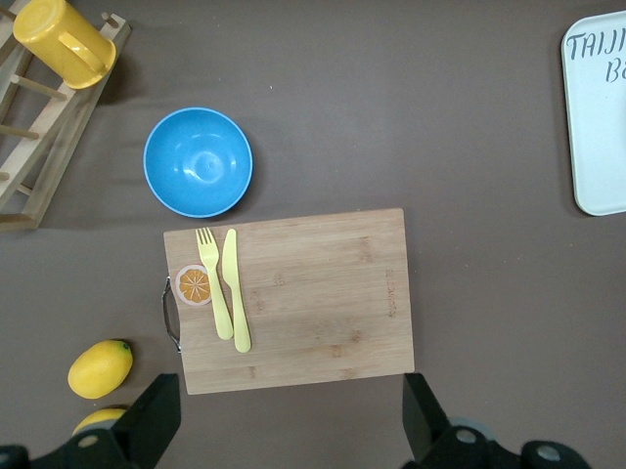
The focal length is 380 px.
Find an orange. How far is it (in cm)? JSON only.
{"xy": [192, 278], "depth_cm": 52.0}
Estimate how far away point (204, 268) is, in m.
0.517
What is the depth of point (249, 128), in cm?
51.4
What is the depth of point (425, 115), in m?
0.517
